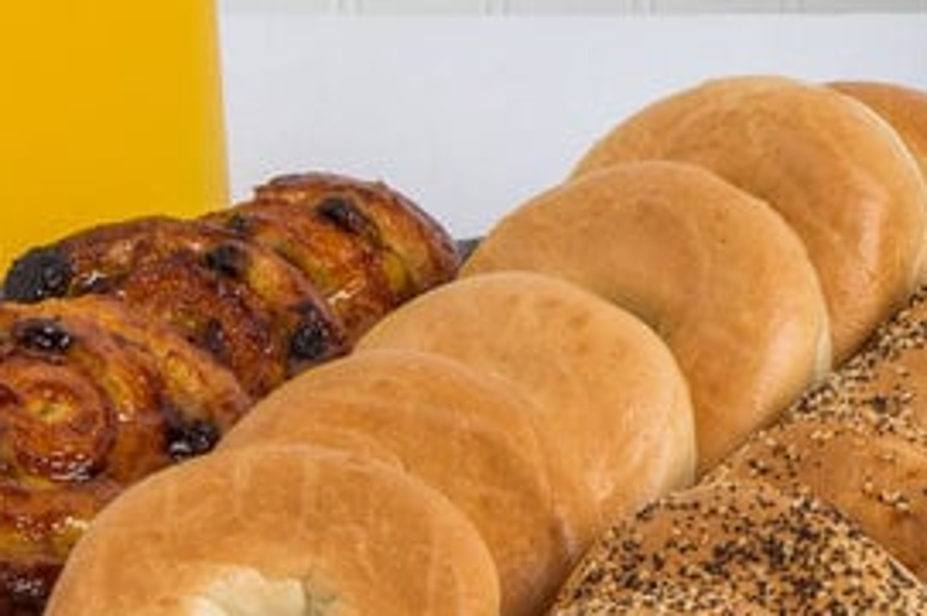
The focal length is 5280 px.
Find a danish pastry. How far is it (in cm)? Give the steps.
Location: (193, 292)
Edges: (29, 251), (343, 337)
Apparent size = √((343 − 29)² + (337 − 251)²) = 326 px
Real size ≈ 8.0 cm
Distance from the camera = focal length × real size ÷ apparent size = 5280 × 8.0 ÷ 326 = 129.6 cm
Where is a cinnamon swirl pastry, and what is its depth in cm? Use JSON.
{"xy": [11, 446], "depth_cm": 123.6}
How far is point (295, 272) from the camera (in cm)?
131.5
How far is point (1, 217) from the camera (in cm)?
139.8
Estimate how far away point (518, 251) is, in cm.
130.2
